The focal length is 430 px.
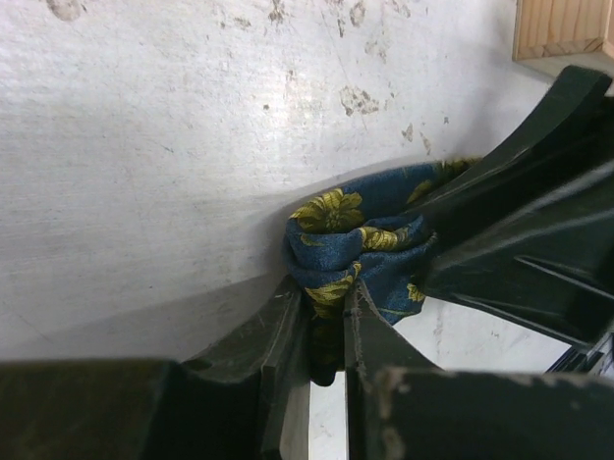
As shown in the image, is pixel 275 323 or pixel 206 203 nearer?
pixel 275 323

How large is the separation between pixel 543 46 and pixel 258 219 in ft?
0.667

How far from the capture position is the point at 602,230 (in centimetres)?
14.7

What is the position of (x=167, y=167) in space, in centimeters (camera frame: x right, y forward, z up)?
(-3.9, 12.2, 1.7)

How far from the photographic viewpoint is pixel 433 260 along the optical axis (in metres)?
0.150

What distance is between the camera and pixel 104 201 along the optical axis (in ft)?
0.370

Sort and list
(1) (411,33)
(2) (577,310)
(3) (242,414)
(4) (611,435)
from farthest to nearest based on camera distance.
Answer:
(1) (411,33) → (2) (577,310) → (3) (242,414) → (4) (611,435)

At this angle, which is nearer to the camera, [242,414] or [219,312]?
[242,414]

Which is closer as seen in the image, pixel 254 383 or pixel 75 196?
pixel 254 383

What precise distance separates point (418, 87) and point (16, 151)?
0.513 feet

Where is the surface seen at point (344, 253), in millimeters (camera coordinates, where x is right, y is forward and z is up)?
(12, 133, -7)

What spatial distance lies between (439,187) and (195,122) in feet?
0.377

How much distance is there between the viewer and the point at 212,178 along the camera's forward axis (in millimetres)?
132

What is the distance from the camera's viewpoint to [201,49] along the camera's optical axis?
0.124m

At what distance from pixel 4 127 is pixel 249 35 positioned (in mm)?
70

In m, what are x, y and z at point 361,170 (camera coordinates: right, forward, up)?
(0.022, 0.174, 0.025)

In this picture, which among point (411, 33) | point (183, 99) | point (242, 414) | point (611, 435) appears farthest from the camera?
point (411, 33)

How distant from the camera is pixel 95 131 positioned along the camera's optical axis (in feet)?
0.358

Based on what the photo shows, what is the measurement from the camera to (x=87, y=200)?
11.0 cm

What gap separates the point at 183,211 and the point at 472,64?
0.573 feet

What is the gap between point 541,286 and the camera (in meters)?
0.155

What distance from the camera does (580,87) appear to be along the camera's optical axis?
178 mm

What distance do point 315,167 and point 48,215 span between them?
86 mm
